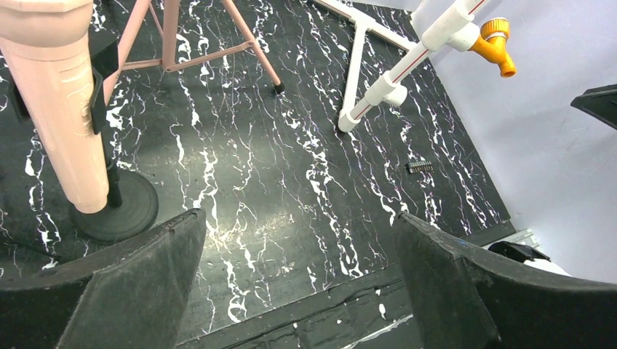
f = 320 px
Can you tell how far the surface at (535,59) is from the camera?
approx. 72.2 centimetres

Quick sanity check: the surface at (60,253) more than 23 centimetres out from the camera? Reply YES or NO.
YES

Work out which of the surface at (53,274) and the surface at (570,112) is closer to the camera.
the surface at (53,274)

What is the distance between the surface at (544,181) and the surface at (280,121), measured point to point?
approx. 65.2 centimetres

